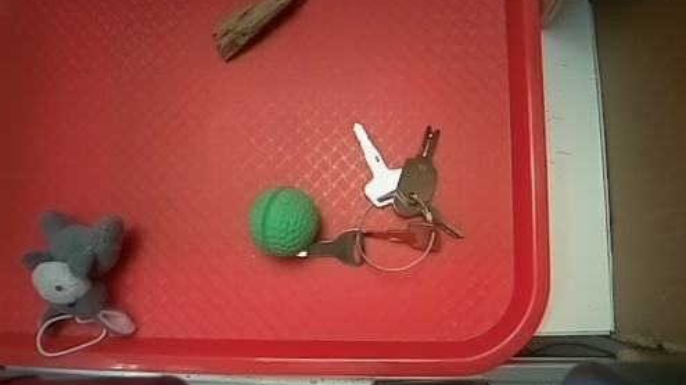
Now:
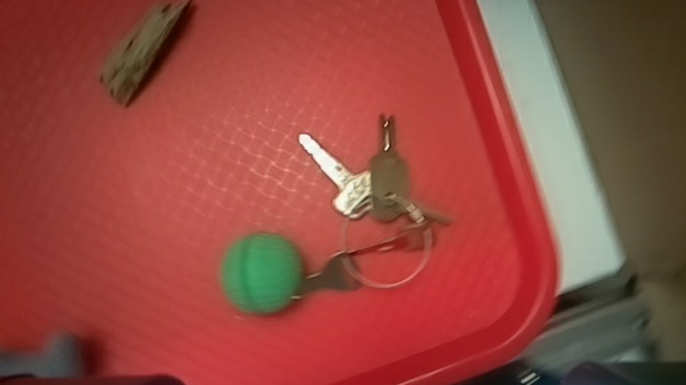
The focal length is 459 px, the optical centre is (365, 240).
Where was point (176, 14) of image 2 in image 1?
[288, 0]
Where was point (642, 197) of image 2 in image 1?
[642, 265]
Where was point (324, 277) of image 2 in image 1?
[334, 246]
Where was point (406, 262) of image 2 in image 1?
[408, 256]
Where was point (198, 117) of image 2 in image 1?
[279, 85]
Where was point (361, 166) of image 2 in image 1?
[397, 164]
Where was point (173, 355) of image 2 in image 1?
[191, 269]
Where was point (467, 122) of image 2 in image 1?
[503, 155]
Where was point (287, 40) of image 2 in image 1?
[370, 45]
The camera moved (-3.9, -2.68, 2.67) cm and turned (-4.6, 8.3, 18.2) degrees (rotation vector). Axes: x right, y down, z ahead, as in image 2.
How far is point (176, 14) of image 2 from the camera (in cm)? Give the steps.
Match in image 1: (288, 0)
Lens distortion: too large to triangulate
Estimated depth: about 24.4 cm
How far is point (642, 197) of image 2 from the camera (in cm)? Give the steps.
Match in image 1: (642, 265)
Lens distortion: too large to triangulate
Estimated depth: about 24.5 cm
